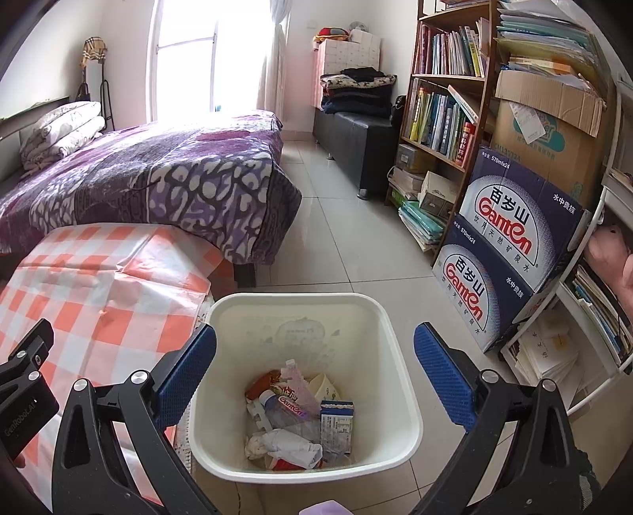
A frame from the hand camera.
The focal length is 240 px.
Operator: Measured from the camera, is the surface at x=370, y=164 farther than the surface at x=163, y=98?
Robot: no
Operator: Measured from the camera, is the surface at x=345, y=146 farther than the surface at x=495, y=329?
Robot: yes
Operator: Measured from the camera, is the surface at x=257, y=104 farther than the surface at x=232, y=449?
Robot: yes
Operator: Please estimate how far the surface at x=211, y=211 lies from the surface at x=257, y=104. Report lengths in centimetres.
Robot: 204.8 cm
